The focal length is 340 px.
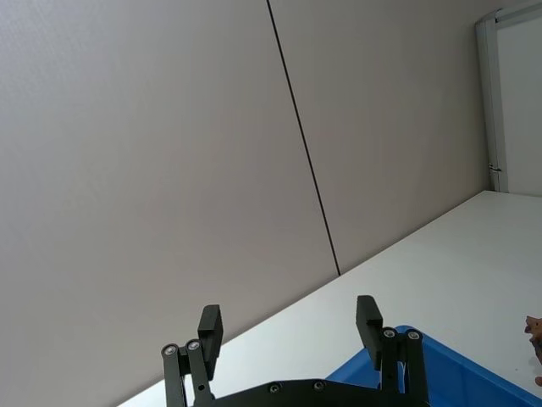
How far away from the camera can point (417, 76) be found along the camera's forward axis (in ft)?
2.04

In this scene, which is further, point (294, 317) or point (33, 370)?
point (294, 317)

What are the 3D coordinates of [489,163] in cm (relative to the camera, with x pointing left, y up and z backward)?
(-48.0, 7.8, -73.3)

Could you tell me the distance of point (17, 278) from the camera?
0.39m

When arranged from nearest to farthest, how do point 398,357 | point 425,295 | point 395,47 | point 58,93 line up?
point 398,357 < point 58,93 < point 425,295 < point 395,47

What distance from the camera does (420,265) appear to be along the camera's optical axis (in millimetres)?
564

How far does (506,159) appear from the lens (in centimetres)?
68.4

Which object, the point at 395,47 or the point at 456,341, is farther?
the point at 395,47

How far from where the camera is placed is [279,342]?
0.48 metres

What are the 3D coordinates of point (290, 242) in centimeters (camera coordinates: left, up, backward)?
(-3.0, -7.4, -55.3)

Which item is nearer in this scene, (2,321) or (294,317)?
(2,321)

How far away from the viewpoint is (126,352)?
46.0cm

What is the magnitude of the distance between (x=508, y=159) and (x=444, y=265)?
1.015 ft

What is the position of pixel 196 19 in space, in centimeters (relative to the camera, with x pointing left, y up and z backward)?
(10.2, 23.8, -44.2)

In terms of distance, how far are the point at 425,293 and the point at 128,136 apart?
0.47 metres

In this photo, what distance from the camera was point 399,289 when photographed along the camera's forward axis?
521mm

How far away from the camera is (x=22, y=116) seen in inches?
14.71

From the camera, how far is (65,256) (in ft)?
1.35

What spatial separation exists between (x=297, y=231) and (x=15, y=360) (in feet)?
1.35

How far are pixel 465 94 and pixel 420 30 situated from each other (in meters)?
0.18

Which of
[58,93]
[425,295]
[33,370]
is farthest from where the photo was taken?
[425,295]

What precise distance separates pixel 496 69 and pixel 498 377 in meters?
0.59

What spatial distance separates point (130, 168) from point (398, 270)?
17.75 inches
